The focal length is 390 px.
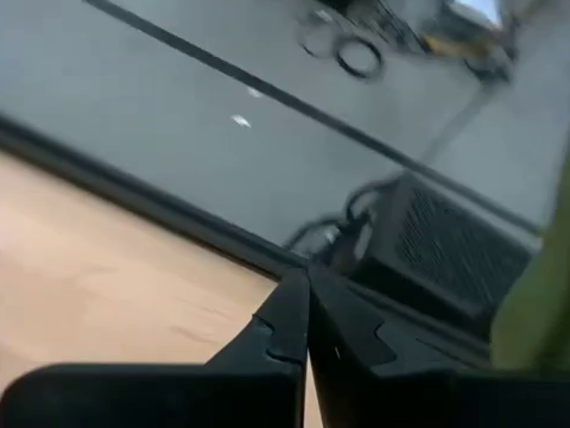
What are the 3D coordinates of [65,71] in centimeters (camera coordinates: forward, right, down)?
(137.5, -80.4, -52.0)

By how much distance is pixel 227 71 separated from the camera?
1.672m

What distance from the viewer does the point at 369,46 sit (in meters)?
2.163

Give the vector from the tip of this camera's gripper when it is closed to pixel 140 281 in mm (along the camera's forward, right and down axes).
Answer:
(155, -108, 28)

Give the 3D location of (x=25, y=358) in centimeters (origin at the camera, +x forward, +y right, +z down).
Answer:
(22.0, -15.4, 8.6)

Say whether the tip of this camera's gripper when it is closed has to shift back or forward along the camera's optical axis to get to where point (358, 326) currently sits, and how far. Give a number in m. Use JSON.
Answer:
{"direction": "back", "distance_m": 0.038}

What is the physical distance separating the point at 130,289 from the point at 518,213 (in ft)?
6.975

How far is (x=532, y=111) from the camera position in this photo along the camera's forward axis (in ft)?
8.188

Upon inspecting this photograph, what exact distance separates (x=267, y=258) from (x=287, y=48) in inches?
71.54

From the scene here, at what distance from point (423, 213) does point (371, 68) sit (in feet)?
4.883

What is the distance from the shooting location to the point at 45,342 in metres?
0.227

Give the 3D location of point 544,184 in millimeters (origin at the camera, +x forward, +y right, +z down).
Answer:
(2170, 1439, -161)

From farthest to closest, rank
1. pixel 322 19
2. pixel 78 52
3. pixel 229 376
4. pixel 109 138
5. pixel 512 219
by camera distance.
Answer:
pixel 322 19
pixel 512 219
pixel 78 52
pixel 109 138
pixel 229 376

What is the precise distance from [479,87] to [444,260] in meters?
2.039

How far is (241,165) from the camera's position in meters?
1.455

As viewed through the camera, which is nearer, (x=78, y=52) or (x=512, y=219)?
(x=78, y=52)

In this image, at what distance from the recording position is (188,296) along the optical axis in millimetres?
272

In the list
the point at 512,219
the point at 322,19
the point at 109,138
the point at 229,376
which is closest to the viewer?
the point at 229,376

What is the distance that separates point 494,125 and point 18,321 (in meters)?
2.517

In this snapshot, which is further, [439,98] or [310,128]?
[439,98]

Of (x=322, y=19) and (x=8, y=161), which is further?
(x=322, y=19)

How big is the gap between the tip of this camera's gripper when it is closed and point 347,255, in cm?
74.3

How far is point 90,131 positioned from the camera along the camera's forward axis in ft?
4.259

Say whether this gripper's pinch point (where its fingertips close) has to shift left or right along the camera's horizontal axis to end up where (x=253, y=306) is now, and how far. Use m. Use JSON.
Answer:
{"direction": "left", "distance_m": 0.031}

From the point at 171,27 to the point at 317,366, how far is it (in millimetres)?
1872

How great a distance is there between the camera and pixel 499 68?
2.482 metres

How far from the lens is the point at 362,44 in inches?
84.44
